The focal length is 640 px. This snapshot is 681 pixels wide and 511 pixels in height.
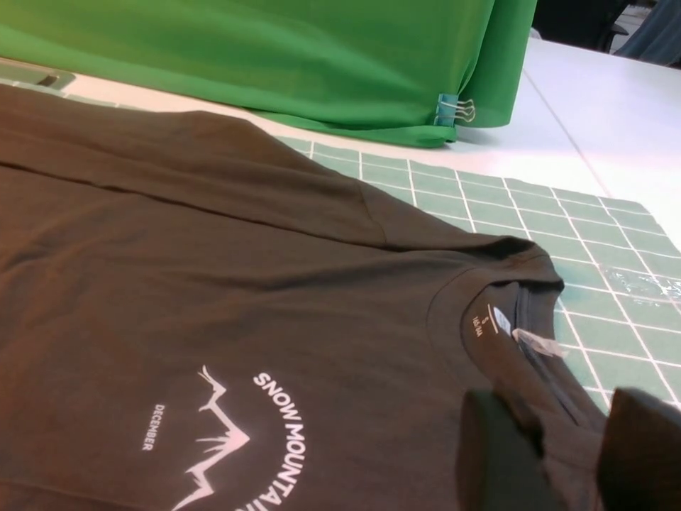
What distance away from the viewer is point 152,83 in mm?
604

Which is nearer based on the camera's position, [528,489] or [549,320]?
[528,489]

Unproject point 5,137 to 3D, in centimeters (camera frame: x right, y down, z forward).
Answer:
(-25.1, -8.9, 47.1)

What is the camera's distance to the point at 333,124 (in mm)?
615

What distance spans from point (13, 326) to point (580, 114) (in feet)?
2.214

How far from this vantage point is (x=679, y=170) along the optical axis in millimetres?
674

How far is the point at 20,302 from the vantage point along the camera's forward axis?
0.329 metres

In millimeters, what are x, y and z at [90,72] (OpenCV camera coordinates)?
(-236, -174, 600)

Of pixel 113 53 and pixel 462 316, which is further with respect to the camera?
pixel 113 53

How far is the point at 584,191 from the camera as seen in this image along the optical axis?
23.29 inches

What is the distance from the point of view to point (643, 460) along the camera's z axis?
0.112 m

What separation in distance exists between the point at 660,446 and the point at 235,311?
26.9 centimetres

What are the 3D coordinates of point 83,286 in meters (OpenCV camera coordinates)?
(-0.142, 0.017, 0.349)

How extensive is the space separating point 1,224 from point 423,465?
11.17 inches

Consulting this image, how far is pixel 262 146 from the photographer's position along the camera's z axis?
529 millimetres

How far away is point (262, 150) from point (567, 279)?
25.4cm

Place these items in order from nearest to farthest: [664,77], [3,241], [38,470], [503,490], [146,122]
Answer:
[503,490]
[38,470]
[3,241]
[146,122]
[664,77]

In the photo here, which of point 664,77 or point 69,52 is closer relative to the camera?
point 69,52

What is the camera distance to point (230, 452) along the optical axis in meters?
0.273

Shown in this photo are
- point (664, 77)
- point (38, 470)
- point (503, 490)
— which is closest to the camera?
point (503, 490)

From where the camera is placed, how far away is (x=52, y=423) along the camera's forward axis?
269 millimetres

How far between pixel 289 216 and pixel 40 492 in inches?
9.94

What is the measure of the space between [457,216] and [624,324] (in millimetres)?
146
